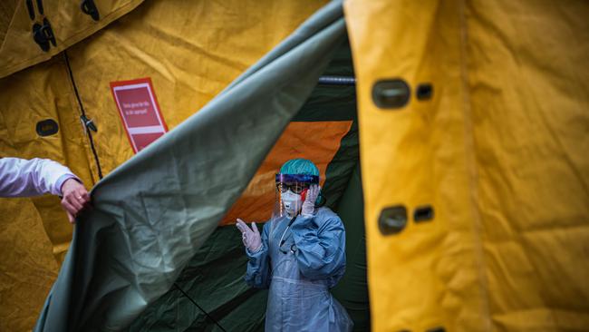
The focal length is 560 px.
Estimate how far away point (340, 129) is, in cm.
318.6
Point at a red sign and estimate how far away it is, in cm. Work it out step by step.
Position in the image: (139, 112)
Opposite edges: (128, 81), (149, 143)
Size in the image = √((149 − 128)² + (143 − 81)²) = 65 px
True size ≈ 31.0 cm
Distance = focal length × true size / size in the image = 560 × 31.0 / 65 = 267.1 cm
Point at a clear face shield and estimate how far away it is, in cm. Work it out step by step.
Position in the image: (292, 193)
Opposite edges: (276, 217), (304, 174)
Size in the image = √((304 − 276)² + (217 − 174)²) = 51 px
True size ≈ 25.5 cm
Distance = focal length × true size / size in the image = 560 × 25.5 / 51 = 280.0 cm
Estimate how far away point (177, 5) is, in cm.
245.5
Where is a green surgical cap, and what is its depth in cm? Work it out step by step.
Position in the image: (299, 167)
Opposite edges: (281, 167), (318, 169)
Size in the image = √((318 − 281)² + (169 − 167)²) = 37 px
True size ≈ 19.1 cm
Distance = focal length × true size / size in the image = 560 × 19.1 / 37 = 289.1 cm
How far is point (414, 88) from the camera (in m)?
1.707
